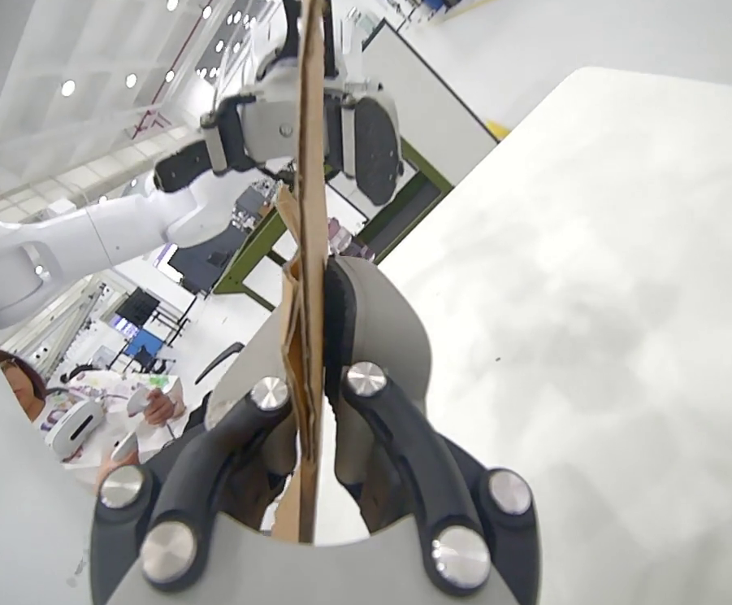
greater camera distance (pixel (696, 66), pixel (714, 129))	Pixel (696, 66).
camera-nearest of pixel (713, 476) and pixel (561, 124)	Pixel (713, 476).
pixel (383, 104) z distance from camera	20 centimetres.
